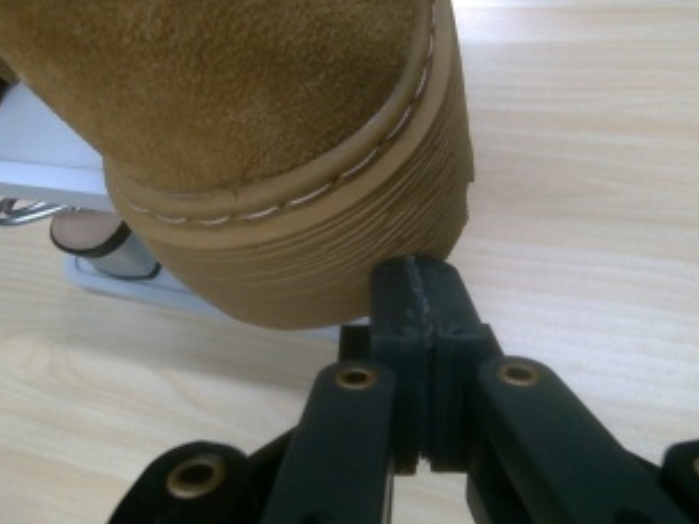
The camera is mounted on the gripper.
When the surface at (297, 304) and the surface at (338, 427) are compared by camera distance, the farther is the surface at (297, 304).
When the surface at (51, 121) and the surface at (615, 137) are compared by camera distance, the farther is the surface at (615, 137).
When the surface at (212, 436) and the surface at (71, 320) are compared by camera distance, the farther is the surface at (71, 320).
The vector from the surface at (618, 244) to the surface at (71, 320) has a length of 37.0 centimeters.
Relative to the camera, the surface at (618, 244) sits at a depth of 29.2 centimeters.
